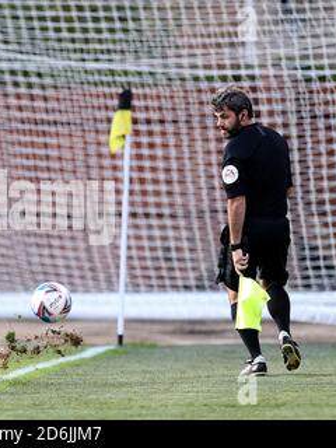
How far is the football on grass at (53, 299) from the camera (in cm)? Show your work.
Endpoints: (30, 302), (72, 302)
Actual size ≈ 26.8 cm
Size in the image = 72 - 30 = 42 px
Focal length ≈ 3070 px
Depth = focal length · actual size / size in the image = 3070 · 26.8 / 42 = 1959.0 cm
